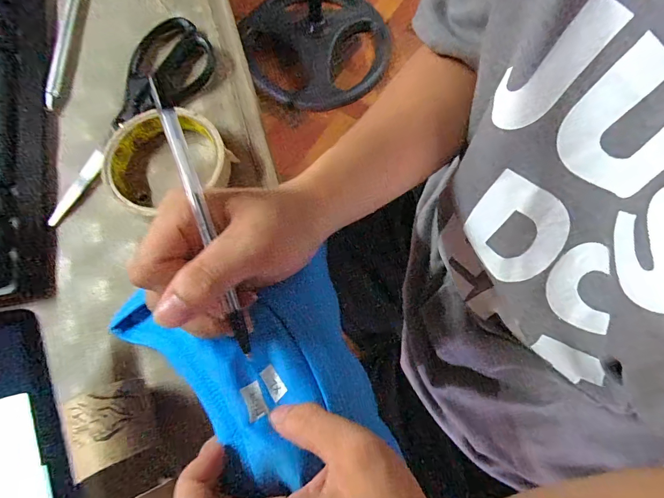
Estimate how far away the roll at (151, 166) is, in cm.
28.0
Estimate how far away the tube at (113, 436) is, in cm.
21.7
